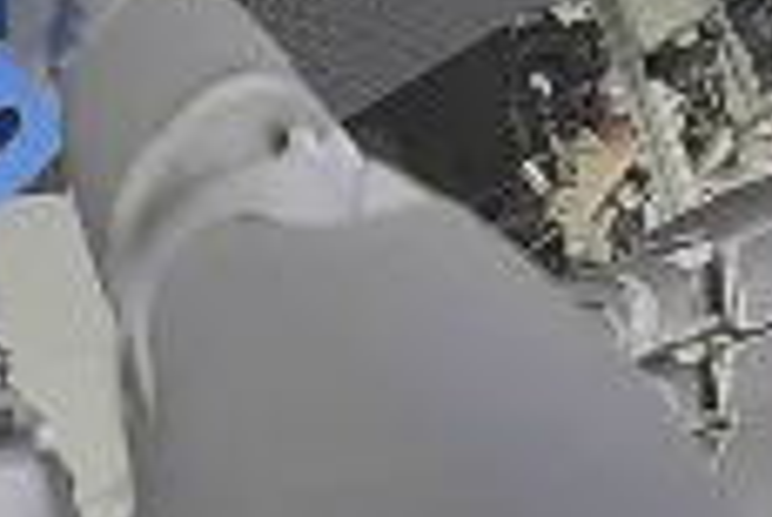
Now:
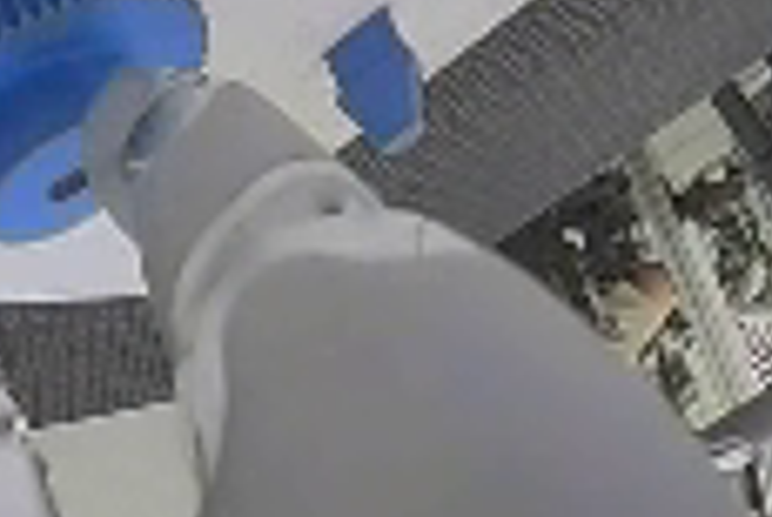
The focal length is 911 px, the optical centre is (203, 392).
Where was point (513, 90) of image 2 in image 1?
out of view
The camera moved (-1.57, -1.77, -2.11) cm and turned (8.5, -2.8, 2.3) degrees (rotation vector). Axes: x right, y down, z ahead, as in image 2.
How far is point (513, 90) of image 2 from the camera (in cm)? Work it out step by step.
Match in image 1: out of view, so can't triangulate
Depth by eye: about 33.8 cm
